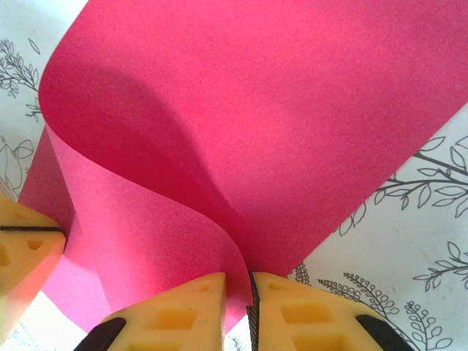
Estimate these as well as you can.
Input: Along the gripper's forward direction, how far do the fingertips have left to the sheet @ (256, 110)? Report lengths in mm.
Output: About 7 millimetres.
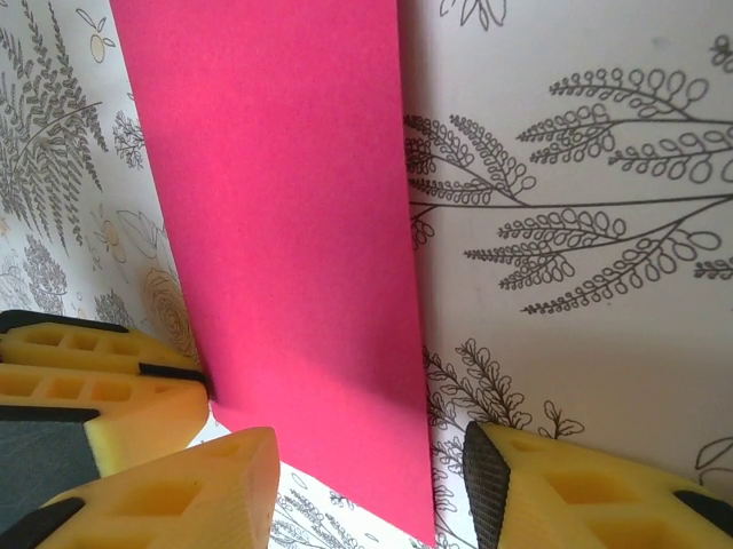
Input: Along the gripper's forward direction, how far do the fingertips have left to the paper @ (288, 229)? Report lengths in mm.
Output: About 30 millimetres.
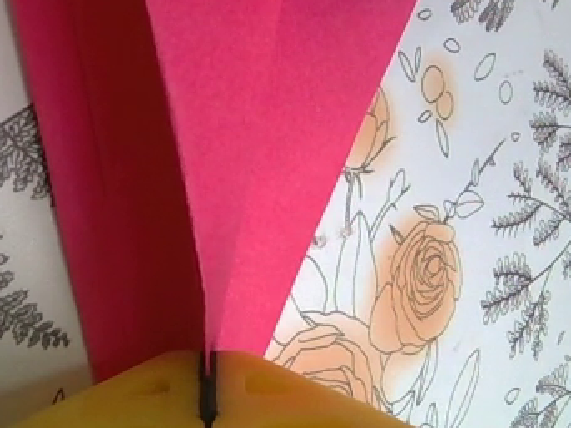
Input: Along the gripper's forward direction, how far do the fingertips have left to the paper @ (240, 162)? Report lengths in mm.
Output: About 13 millimetres.
